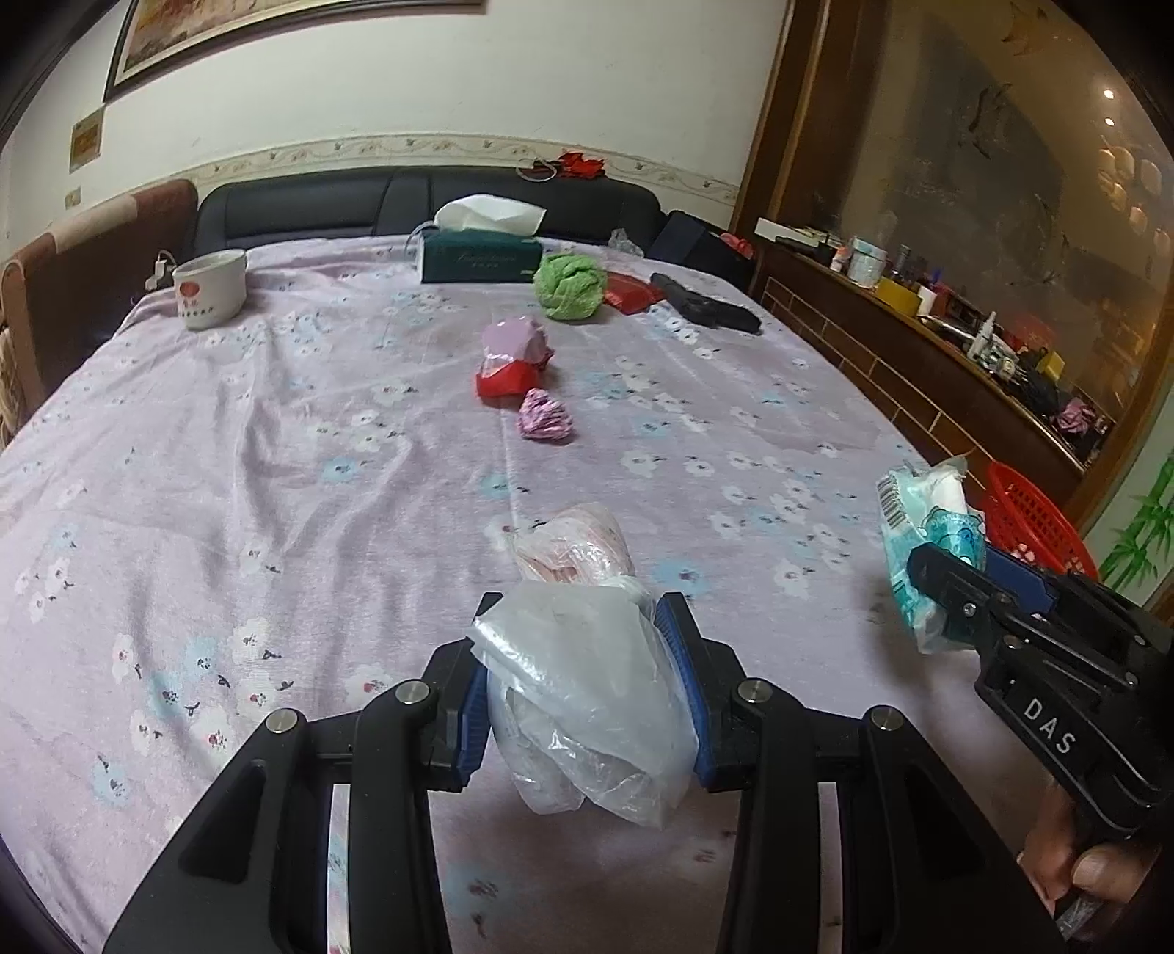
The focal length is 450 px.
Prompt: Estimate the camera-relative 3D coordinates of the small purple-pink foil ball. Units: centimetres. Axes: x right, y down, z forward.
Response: [-2.3, -4.1, 25.7]

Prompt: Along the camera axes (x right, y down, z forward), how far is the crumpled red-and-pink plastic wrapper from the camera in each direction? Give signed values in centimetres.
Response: [-4.6, -8.4, 28.3]

